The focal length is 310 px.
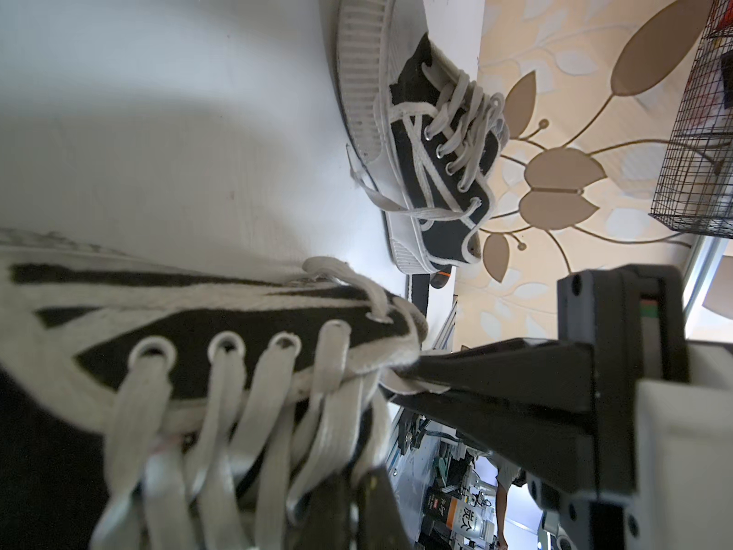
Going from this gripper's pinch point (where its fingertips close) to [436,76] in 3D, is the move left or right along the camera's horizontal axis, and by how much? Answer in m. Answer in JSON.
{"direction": "right", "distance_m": 0.056}

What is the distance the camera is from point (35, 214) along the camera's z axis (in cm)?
7.6

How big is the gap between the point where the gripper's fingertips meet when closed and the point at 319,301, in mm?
44

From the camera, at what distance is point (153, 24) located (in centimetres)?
9.2

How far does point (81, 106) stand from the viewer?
0.262 feet

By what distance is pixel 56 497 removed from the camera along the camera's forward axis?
0.060 metres

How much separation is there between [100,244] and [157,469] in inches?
2.57

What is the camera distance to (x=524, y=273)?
707mm

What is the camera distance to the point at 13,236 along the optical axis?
0.072m

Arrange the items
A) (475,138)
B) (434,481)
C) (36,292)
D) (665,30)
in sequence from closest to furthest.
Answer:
(36,292)
(475,138)
(665,30)
(434,481)

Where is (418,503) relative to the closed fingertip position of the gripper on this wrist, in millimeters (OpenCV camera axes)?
(128, 469, 656)

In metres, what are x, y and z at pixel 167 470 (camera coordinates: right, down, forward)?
(-0.043, 0.040, 0.065)

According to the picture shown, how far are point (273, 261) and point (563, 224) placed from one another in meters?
0.666

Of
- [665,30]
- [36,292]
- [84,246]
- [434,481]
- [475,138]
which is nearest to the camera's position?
[36,292]

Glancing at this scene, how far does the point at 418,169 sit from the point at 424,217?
0.107 ft

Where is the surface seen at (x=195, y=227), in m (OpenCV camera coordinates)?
(-0.067, -0.017, 0.118)

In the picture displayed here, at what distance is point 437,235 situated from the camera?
260 millimetres

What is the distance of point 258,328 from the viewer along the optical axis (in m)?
0.084

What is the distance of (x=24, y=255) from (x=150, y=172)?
0.135ft

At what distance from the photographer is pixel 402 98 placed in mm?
190

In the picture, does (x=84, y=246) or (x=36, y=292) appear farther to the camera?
(x=84, y=246)

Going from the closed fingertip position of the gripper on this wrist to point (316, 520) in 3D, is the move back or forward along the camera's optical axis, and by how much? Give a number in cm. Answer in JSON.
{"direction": "back", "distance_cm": 3.3}

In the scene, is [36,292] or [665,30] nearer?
[36,292]

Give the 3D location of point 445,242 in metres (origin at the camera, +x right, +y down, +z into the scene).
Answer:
(0.066, -0.026, 0.263)

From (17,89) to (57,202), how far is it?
0.025m

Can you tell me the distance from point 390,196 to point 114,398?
0.669 ft

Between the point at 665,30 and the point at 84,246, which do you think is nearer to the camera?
the point at 84,246
